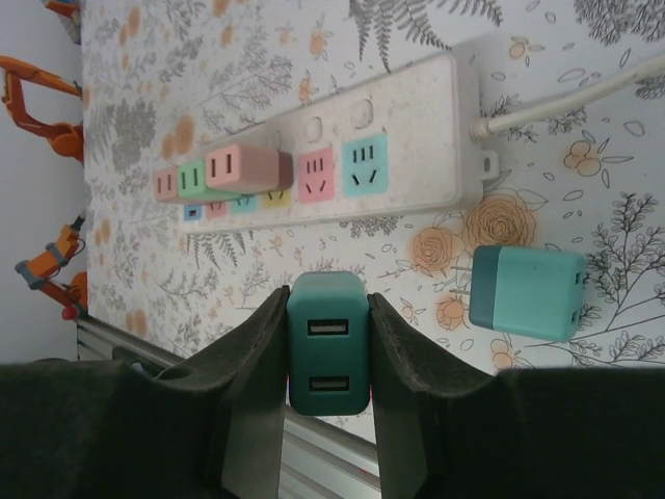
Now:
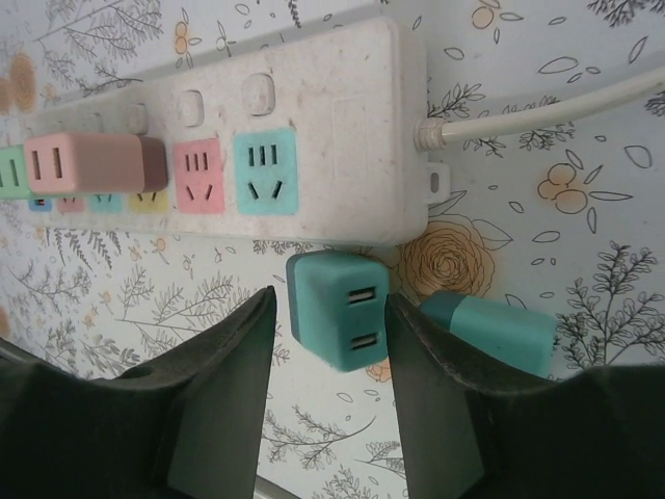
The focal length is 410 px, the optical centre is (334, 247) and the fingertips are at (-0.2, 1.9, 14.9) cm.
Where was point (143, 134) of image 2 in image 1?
[279, 150]
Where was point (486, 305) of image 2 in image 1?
[527, 252]
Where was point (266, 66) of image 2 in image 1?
[367, 94]
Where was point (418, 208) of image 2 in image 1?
[474, 180]
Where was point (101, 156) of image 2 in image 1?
[255, 159]
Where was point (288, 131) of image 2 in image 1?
[381, 135]
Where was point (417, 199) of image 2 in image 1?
[473, 174]
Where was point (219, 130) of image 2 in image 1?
[333, 141]
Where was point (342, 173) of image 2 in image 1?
[419, 157]
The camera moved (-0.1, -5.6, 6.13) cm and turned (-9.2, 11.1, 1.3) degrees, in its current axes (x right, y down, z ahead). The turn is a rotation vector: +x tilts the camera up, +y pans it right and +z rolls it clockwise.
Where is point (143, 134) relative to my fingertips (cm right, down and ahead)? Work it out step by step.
Match in image 1: (279, 150)
Lens distortion: small
Corrected for the turn = (279, 150) rotated by (9.2, -11.1, -1.3) degrees = (186, 73)
Parallax in y = 73 - 134 = -61 px
Pixels from centre = 73 - 247 = -174 px
Depth = (focal length * move down - pixels from centre * move ahead) / parallax = (410 * (-5.6) - (-174) * 6.13) / (-61) = (-2296 - (-1066.62)) / (-61) = -1229.38 / (-61) = 20.2 cm
Right of the camera = (x - centre x) * depth / focal length = (143 - 334) * 20.2 / 410 = -9.4 cm
Down from the camera = (y - centre y) * depth / focal length = (134 - 247) * 20.2 / 410 = -5.6 cm
Offset = (right, down, depth) - fingertips = (-9.4, -5.6, 20.2) - (-0.2, 1.9, 14.9) = (-9.2, -7.5, 5.3) cm
Would the fingertips close on that exact spot? no
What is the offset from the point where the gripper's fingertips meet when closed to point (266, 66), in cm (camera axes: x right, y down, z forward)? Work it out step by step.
Match in image 1: (367, 94)
Lens distortion: small
Corrected for the turn = (367, 94) rotated by (9.2, -11.1, -1.3) degrees = (282, 13)
Parallax in y = 13 - 66 = -53 px
Pixels from centre = 13 - 247 = -234 px
Depth = (focal length * move down - pixels from centre * move ahead) / parallax = (410 * (-5.6) - (-234) * 6.13) / (-53) = (-2296 - (-1434.42)) / (-53) = -861.58 / (-53) = 16.3 cm
Right of the camera = (x - centre x) * depth / focal length = (266 - 334) * 16.3 / 410 = -2.7 cm
Down from the camera = (y - centre y) * depth / focal length = (66 - 247) * 16.3 / 410 = -7.2 cm
Offset = (right, down, depth) - fingertips = (-2.7, -7.2, 16.3) - (-0.2, 1.9, 14.9) = (-2.5, -9.1, 1.4) cm
Would the fingertips close on that exact spot? no
